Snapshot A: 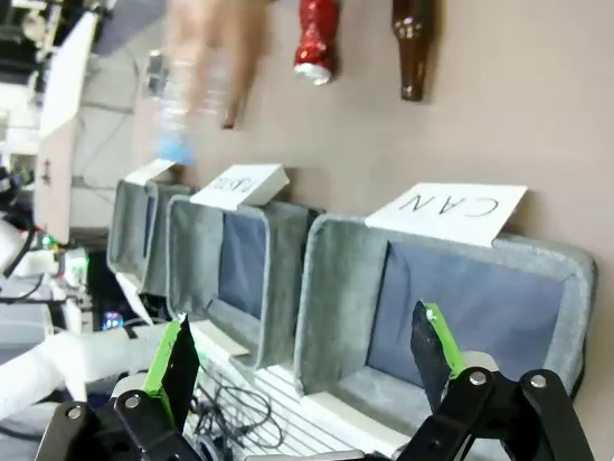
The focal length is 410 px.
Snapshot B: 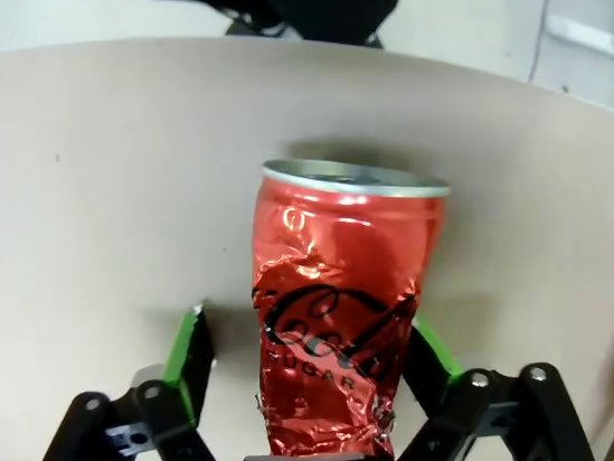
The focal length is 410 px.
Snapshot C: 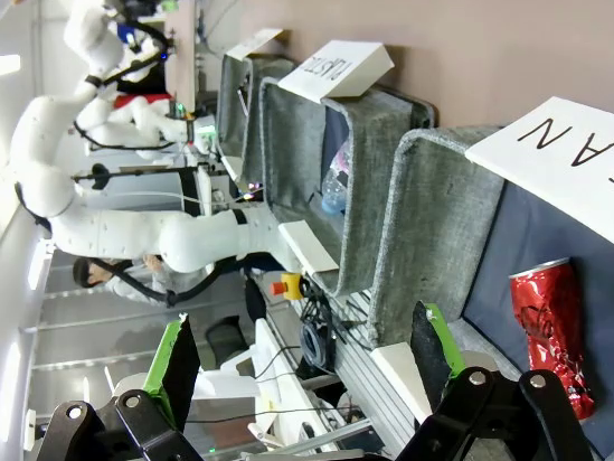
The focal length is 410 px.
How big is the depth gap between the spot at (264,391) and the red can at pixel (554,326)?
0.988 metres
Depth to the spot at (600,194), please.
0.167 metres
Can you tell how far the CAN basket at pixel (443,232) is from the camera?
0.367 metres
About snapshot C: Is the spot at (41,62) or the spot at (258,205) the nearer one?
The spot at (258,205)
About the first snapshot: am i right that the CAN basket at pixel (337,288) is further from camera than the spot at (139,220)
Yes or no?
No
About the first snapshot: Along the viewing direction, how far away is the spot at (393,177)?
0.481 metres
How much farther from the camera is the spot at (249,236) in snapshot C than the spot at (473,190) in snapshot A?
0.588 metres
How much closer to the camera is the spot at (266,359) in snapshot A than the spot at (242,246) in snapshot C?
0.440 metres
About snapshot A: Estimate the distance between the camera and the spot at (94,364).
0.802 metres
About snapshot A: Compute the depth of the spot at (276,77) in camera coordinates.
0.628 metres
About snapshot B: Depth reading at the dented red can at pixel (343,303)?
0.095 metres
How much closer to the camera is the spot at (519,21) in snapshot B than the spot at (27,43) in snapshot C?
3.138 metres
